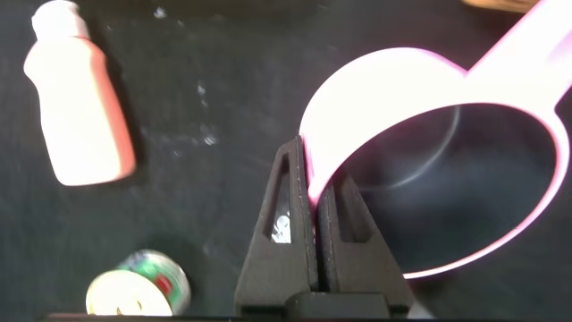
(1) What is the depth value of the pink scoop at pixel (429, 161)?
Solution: 122 millimetres
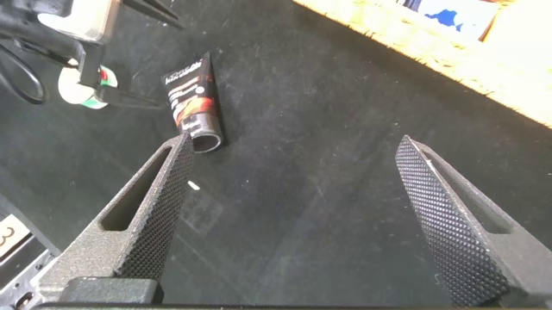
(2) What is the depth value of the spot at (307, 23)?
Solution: 350 millimetres
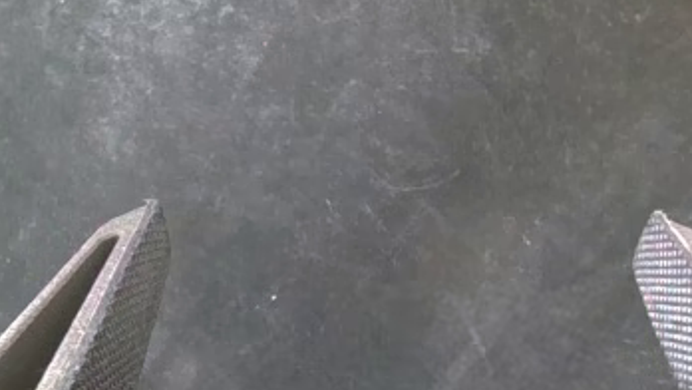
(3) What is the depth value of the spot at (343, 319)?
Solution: 267 millimetres
